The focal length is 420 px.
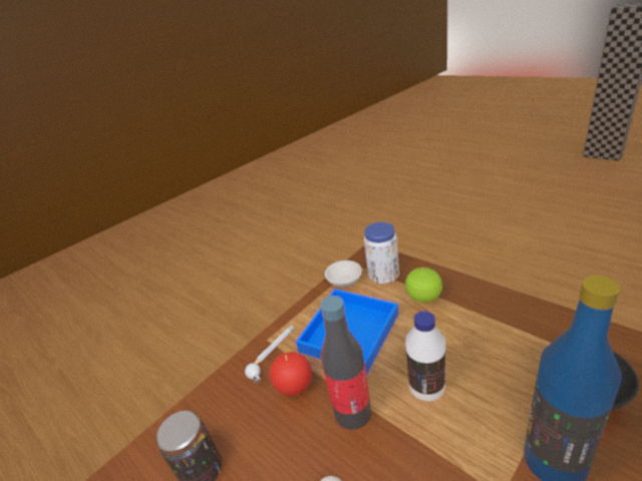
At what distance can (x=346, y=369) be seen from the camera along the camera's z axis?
0.562 m

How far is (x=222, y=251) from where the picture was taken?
99.00 inches

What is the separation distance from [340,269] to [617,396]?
0.545 m

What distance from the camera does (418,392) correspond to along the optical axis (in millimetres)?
653

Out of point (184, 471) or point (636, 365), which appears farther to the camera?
point (636, 365)

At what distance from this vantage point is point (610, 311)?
39.3 centimetres

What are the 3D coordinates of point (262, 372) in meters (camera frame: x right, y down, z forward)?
(-0.107, 0.240, 0.758)

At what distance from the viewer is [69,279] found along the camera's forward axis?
2.525m

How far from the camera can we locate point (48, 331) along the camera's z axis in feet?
7.002

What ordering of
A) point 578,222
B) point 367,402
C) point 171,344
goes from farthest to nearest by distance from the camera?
point 578,222 → point 171,344 → point 367,402

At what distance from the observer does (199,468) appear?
1.870 feet

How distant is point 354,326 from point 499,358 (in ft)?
0.856

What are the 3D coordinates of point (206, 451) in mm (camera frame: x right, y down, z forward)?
(-158, 290, 573)

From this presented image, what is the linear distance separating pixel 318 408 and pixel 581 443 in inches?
14.38

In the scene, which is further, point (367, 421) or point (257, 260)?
point (257, 260)

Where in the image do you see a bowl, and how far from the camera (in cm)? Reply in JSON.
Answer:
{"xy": [343, 274], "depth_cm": 95.3}

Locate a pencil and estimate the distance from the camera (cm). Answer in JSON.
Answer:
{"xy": [274, 345], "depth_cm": 79.7}

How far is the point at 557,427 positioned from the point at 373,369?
0.308 m

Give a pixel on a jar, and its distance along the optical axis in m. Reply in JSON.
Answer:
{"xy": [189, 448], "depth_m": 0.549}

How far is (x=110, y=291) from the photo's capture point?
92.41 inches
